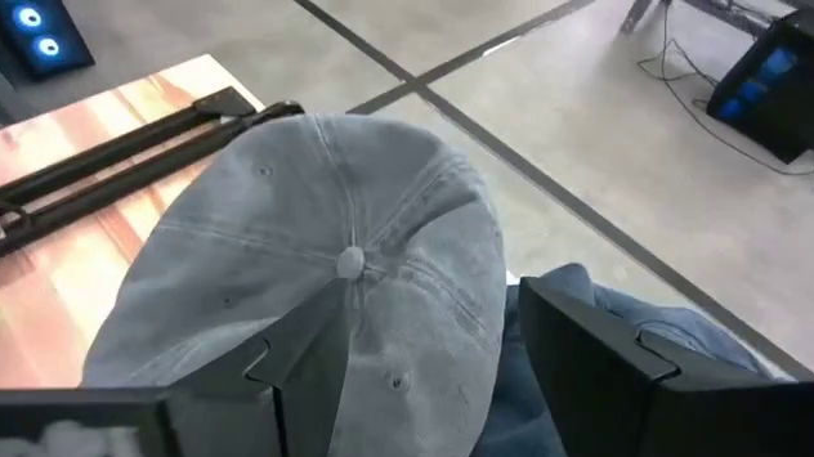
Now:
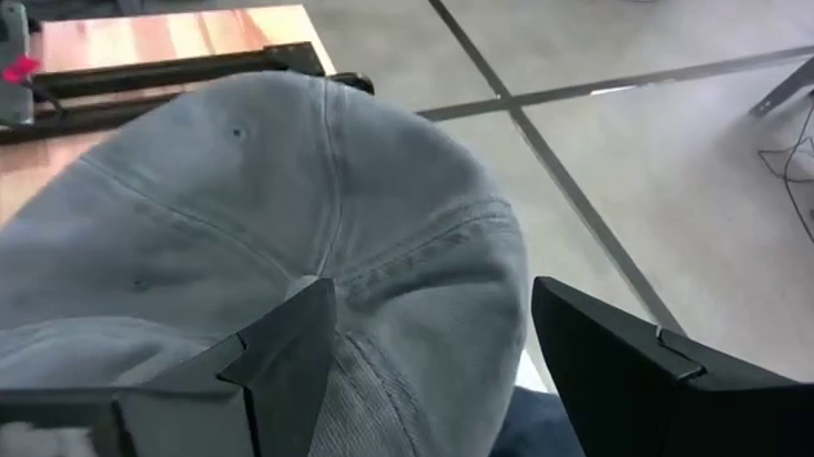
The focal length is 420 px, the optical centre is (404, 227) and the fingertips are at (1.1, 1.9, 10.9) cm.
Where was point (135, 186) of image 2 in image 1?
[213, 228]
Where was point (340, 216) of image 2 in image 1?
[354, 204]
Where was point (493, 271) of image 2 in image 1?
[469, 196]
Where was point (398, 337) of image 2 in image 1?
[431, 252]
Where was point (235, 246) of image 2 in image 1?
[285, 252]
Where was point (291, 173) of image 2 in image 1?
[309, 186]
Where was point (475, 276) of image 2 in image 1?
[460, 202]
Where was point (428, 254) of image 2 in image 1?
[425, 200]
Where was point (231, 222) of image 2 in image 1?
[278, 235]
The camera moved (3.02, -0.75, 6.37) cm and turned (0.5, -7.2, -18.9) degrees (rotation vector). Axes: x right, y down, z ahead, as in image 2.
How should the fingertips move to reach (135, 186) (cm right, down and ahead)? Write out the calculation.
Same point in image 1: (213, 228)
Lens distortion: small
Corrected for the turn = (213, 228) rotated by (-0.5, 7.2, 18.9) degrees = (282, 181)
Parallax in x = 282 - 135 = 147 px
Pixels from centre = 282 - 404 = -122 px
Depth = (focal length · move right - pixels from centre · move ahead) / parallax = (420 · 3.02 - (-122) · 6.37) / 147 = (1268.4 - (-777.14)) / 147 = 2045.54 / 147 = 13.9 cm
Right of the camera = (x - centre x) · depth / focal length = (135 - 404) · 13.9 / 420 = -8.9 cm
Down from the camera = (y - centre y) · depth / focal length = (186 - 227) · 13.9 / 420 = -1.4 cm
Offset = (right, down, depth) - fingertips = (-8.9, -1.4, 13.9) - (1.1, 1.9, 10.9) = (-10.0, -3.3, 3.0) cm
Between the fingers? no
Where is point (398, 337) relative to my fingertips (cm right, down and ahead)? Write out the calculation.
Same point in image 1: (431, 252)
Lens distortion: small
Corrected for the turn = (431, 252) rotated by (-0.5, 7.2, 18.9) degrees = (473, 272)
Parallax in x = 473 - 398 = 75 px
Pixels from centre = 473 - 404 = 69 px
Depth = (focal length · move right - pixels from centre · move ahead) / parallax = (420 · 3.02 - 69 · 6.37) / 75 = (1268.4 - 439.53) / 75 = 828.87 / 75 = 11.1 cm
Right of the camera = (x - centre x) · depth / focal length = (398 - 404) · 11.1 / 420 = -0.2 cm
Down from the camera = (y - centre y) · depth / focal length = (337 - 227) · 11.1 / 420 = 2.9 cm
Offset = (right, down, depth) - fingertips = (-0.2, 2.9, 11.1) - (1.1, 1.9, 10.9) = (-1.3, 1.0, 0.2) cm
Between the fingers? maybe
